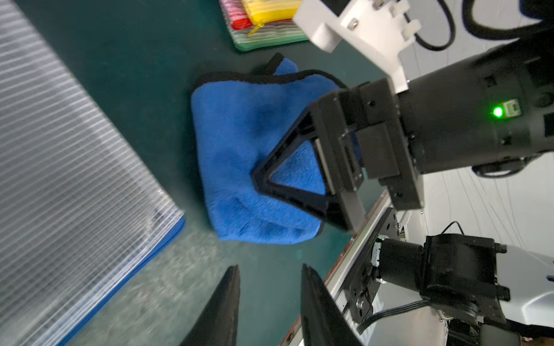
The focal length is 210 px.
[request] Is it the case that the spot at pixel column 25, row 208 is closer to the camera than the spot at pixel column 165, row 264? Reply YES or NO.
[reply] YES.
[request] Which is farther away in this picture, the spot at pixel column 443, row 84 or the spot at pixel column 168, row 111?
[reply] spot at pixel column 168, row 111
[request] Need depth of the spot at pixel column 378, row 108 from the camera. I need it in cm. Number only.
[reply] 10.4
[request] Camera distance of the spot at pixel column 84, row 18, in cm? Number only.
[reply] 11.6
